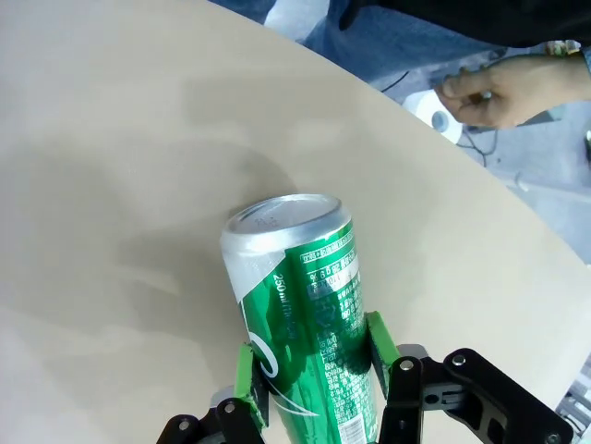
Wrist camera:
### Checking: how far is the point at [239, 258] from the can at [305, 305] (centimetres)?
2.7

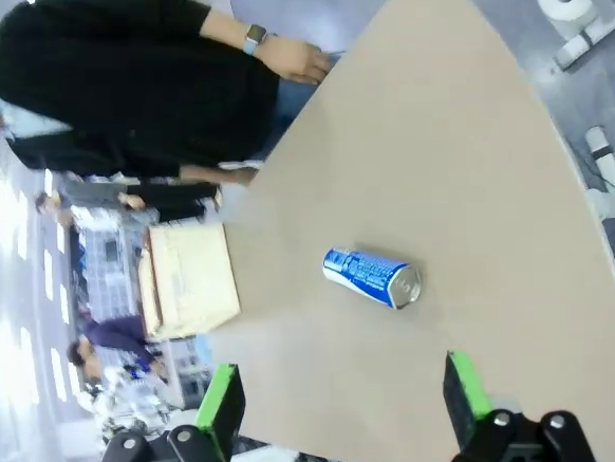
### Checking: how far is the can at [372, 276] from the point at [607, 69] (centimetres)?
93.3

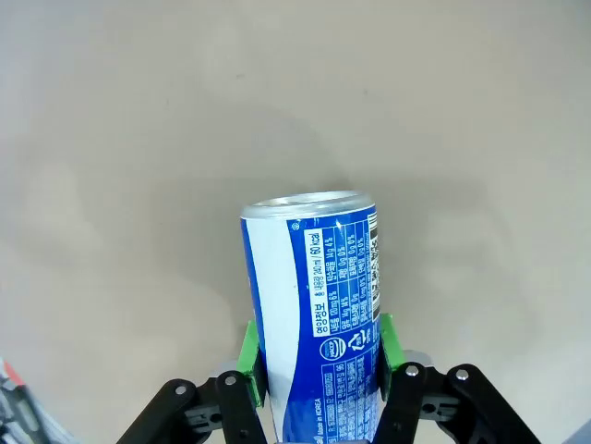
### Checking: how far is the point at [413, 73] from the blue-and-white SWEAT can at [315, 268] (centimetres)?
9.7

